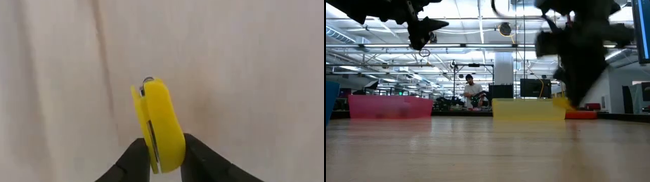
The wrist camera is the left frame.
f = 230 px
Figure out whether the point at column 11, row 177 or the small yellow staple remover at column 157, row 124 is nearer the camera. the small yellow staple remover at column 157, row 124
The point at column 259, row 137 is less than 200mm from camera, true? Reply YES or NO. YES
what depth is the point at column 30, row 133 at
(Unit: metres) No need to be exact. approx. 0.14m
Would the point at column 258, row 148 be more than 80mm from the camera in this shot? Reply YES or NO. YES
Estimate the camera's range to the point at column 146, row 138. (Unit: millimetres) approx. 93mm
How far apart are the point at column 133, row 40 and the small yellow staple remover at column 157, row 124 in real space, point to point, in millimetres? approx. 62mm
